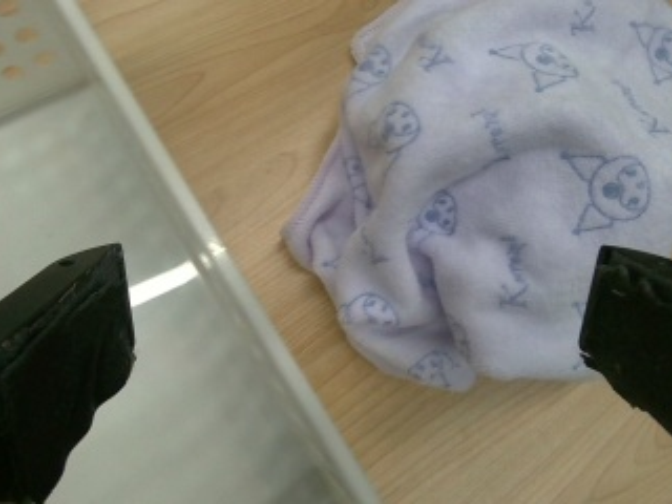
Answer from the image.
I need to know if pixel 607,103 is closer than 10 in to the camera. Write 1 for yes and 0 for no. 1
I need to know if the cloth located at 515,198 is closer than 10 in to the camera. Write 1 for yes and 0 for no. 1
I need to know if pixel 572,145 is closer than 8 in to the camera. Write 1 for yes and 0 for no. 1
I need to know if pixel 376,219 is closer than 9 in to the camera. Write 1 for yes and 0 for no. 1
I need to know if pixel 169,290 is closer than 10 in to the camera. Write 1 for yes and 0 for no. 1
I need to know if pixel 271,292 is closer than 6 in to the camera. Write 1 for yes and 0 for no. 0
